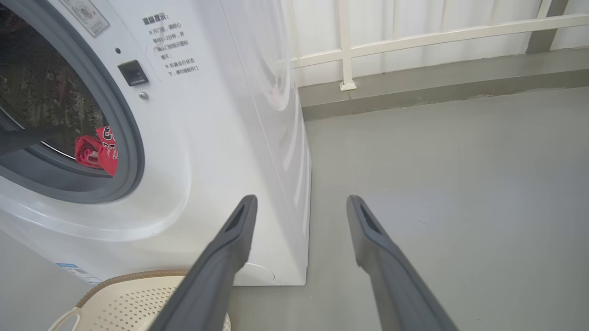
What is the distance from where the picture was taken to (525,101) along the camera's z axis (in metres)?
0.76

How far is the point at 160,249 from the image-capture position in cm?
38.7

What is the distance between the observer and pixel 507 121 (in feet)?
2.31

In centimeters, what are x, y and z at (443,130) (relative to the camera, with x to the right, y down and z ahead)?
(50.3, -11.5, 74.4)

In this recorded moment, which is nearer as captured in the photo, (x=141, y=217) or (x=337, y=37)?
(x=141, y=217)

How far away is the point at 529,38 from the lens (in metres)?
0.87

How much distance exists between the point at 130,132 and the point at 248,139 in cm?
14.2

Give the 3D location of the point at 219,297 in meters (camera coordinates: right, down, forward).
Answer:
(-0.019, 0.034, 0.058)

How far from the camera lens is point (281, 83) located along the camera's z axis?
15.41 inches

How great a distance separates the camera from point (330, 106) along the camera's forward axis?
93.0 centimetres

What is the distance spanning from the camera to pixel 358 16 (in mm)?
848

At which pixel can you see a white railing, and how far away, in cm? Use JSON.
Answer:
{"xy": [345, 46], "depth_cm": 87.4}

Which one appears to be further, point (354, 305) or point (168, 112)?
point (354, 305)

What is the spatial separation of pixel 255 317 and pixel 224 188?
311mm

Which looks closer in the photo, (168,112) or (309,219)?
(168,112)

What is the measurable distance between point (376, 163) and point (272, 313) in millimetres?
495

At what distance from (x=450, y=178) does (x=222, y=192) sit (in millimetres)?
588

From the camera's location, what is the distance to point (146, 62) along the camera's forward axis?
20.2 centimetres
